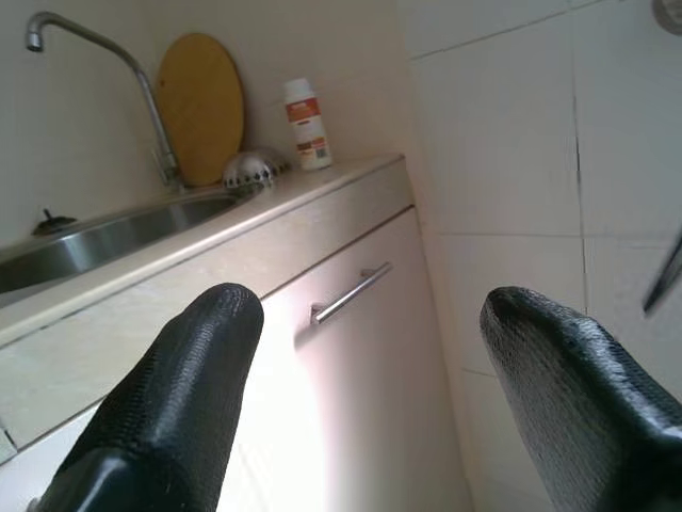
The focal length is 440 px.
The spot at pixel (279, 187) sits 24 inches from the camera.
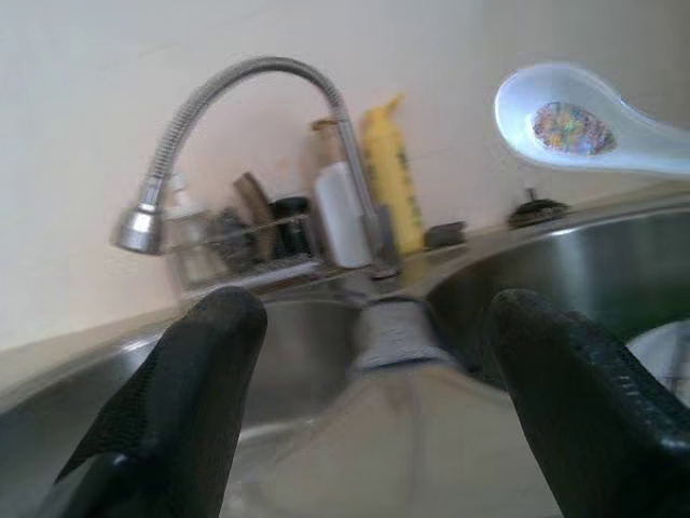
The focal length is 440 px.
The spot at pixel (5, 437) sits 16 inches from the camera.
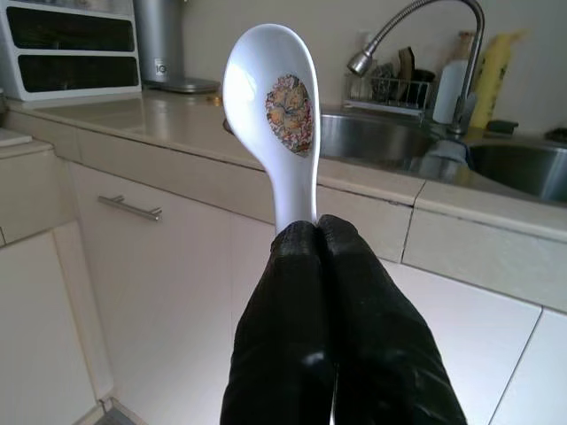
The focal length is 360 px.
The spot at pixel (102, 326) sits 35 inches from the camera.
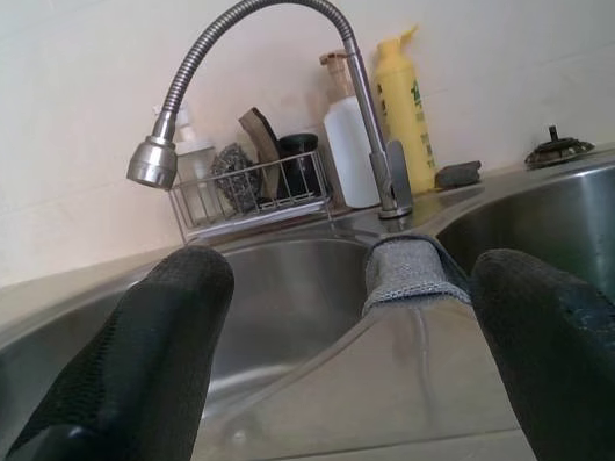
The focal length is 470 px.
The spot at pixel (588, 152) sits 21 inches from the camera.
